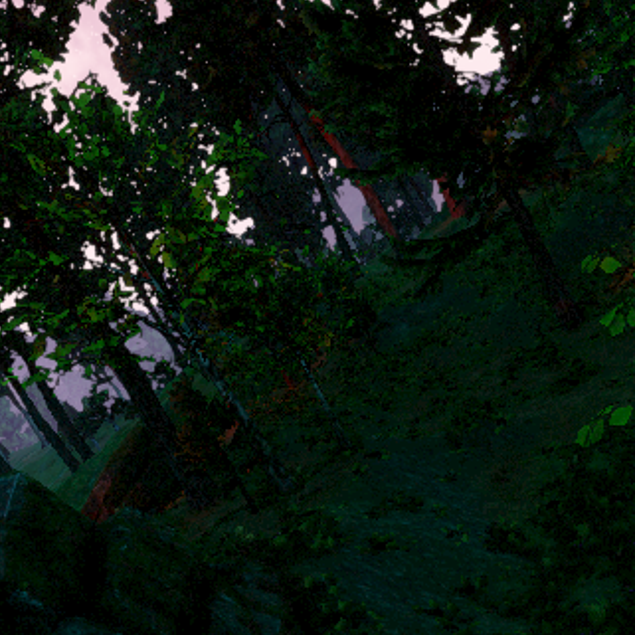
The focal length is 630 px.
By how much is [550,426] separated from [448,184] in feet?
35.5

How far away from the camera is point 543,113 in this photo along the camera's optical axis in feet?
193

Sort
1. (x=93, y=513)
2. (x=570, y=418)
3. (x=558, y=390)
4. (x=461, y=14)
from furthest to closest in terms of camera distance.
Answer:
(x=93, y=513) > (x=461, y=14) > (x=558, y=390) > (x=570, y=418)

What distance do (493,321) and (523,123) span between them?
11.3m

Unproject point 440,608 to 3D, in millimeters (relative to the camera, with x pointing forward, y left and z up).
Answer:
(9489, -1976, -4696)

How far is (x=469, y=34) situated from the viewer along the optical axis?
778 inches

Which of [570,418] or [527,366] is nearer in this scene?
[570,418]

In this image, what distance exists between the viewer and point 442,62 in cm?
2078

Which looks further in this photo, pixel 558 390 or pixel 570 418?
pixel 558 390

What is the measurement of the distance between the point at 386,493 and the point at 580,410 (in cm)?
609

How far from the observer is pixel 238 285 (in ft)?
53.1

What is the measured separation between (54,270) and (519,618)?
1601 centimetres

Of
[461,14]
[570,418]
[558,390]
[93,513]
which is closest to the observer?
[570,418]

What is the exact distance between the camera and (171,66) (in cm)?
7307

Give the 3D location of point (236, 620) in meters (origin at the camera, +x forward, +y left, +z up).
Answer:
(7.03, 0.96, -3.60)

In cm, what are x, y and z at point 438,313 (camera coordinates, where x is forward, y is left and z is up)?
(2932, -558, -4)

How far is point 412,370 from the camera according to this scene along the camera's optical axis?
88.4ft

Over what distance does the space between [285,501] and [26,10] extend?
32.8 metres

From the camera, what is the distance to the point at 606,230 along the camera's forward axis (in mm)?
25524

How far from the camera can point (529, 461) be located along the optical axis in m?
15.7

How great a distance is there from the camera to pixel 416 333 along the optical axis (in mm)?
29423

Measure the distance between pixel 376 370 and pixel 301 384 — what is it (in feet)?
11.5
